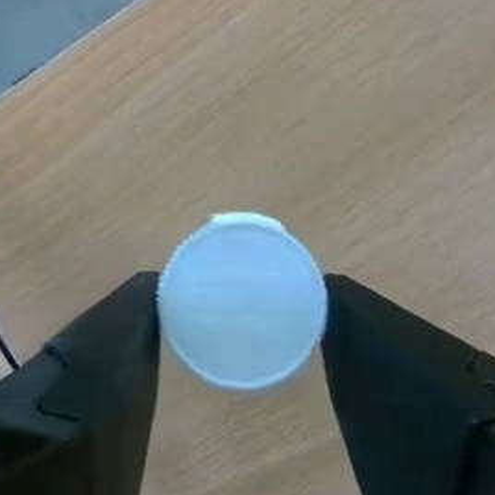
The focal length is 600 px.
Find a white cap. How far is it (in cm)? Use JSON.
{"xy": [242, 292], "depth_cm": 8.9}
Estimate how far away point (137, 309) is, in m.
0.087
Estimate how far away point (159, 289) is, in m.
0.090
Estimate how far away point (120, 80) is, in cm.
16.0
